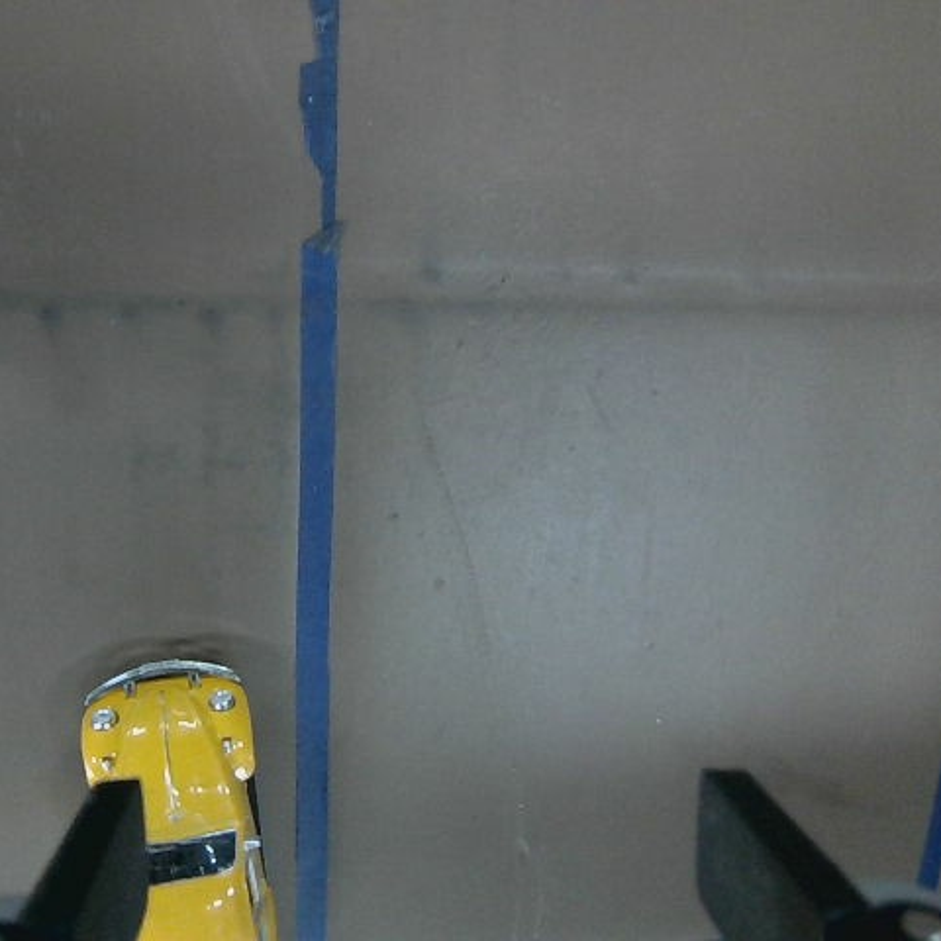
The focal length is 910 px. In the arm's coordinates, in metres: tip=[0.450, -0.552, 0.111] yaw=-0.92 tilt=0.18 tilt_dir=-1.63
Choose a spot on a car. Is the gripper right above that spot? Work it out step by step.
Car: at (167, 724)
Spot straight below the gripper: (333, 583)
Error right in the picture ~ -0.049 m
Error up in the picture ~ -0.030 m
Picture right, in the arm's axes = (cos(yaw), sin(yaw)) = (cos(-0.92), sin(-0.92)) = (0.606, -0.796)
Picture up, in the arm's axes = (-sin(yaw), cos(yaw)) = (0.796, 0.606)
Move = error right * picture right + error up * picture up = -0.049 * (0.606, -0.796) + (-0.030) * (0.796, 0.606) = (-0.054, 0.021) m
New position = tip + move = (0.450, -0.552) + (-0.054, 0.021) = (0.396, -0.531) m
Length of the move = sqrt((-0.054)**2 + 0.021**2) = 0.058 m
Lined up (within 0.02 m)? 0.058 >= 0.02, so no
